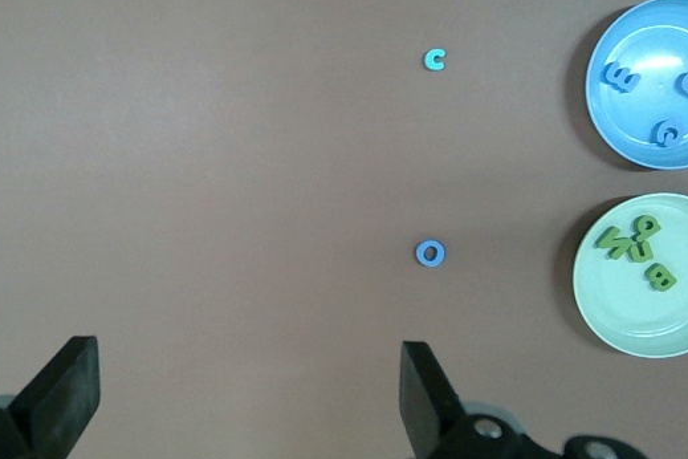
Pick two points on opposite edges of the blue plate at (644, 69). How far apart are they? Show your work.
Real size: about 18.6 cm
Edge pixels: (644, 3), (644, 165)
Size in pixels = 165 - 3 = 162 px
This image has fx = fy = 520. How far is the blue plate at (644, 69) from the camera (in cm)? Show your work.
Depth = focal length * real size / size in pixels = 520 * 18.6 / 162 = 59.7 cm
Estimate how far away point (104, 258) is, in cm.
65.3
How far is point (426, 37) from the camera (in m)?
0.615
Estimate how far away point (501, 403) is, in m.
0.647
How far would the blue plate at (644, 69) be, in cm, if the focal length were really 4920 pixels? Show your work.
Depth = focal length * real size / size in pixels = 4920 * 18.6 / 162 = 564.9 cm
